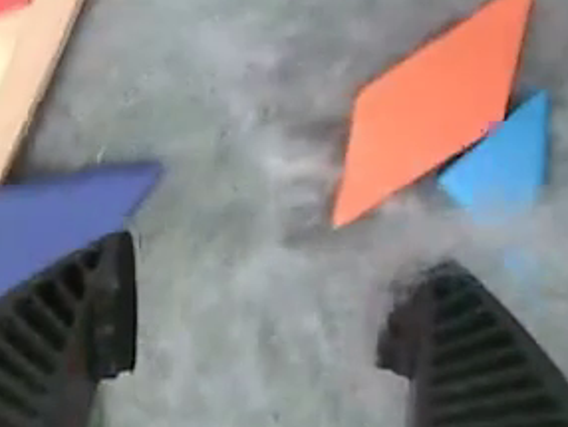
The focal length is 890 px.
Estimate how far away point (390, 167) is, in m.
0.223
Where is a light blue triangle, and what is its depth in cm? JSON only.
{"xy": [501, 157], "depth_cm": 22.3}
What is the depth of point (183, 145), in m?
0.230
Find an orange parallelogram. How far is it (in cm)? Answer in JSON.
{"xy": [437, 102], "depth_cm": 21.9}
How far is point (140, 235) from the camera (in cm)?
23.2
